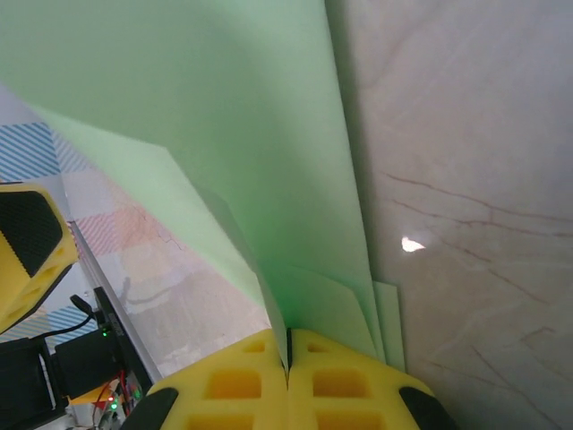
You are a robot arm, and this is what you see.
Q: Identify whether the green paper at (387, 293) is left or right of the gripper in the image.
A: Easy: right.
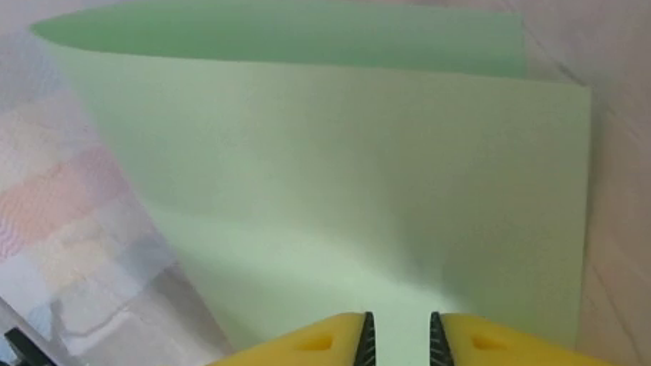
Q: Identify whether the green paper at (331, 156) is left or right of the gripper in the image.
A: Easy: left.
